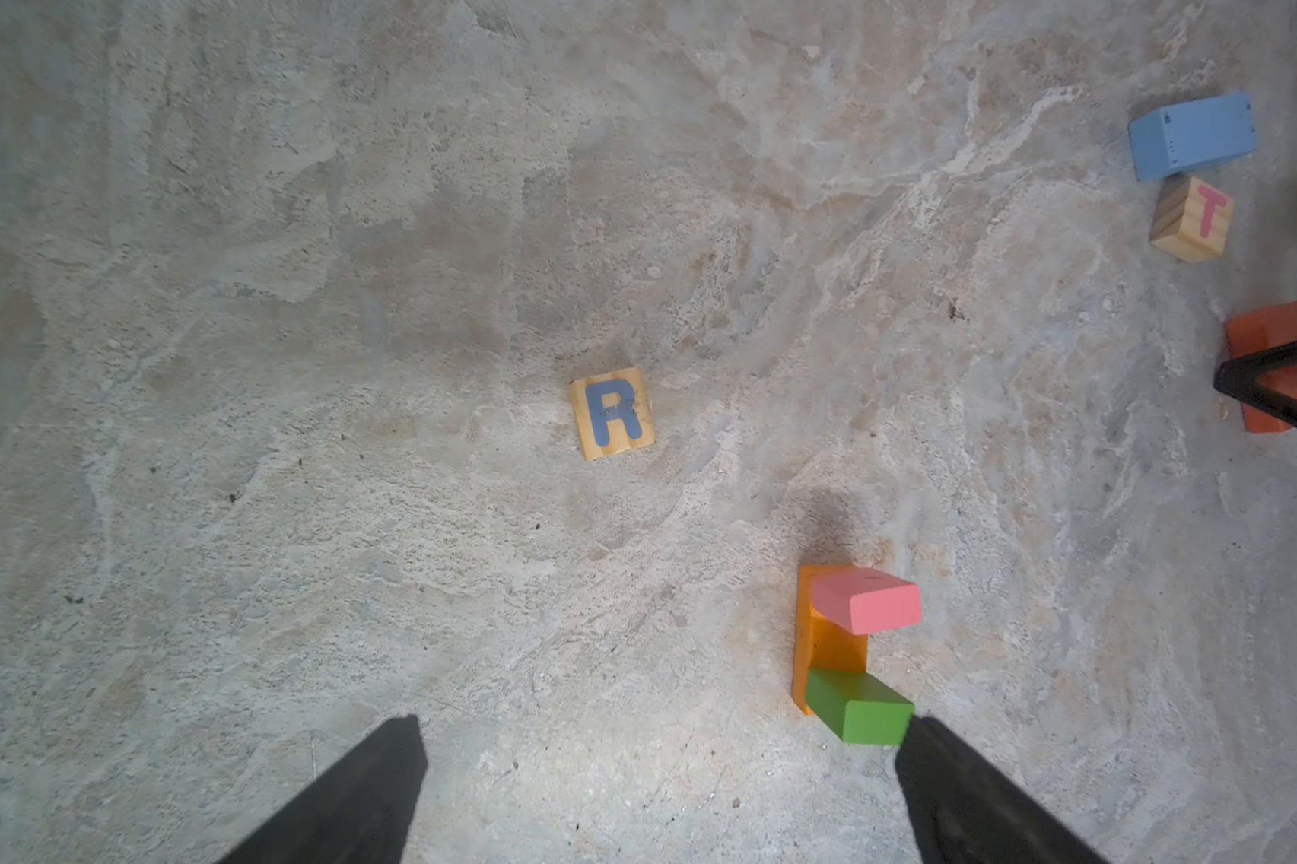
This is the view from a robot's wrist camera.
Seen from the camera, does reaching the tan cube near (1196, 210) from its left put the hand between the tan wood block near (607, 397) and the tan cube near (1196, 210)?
yes
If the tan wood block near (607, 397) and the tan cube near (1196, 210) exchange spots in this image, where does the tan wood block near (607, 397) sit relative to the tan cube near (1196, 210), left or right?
right
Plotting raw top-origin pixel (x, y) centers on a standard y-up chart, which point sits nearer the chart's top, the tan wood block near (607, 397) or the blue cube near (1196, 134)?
the tan wood block
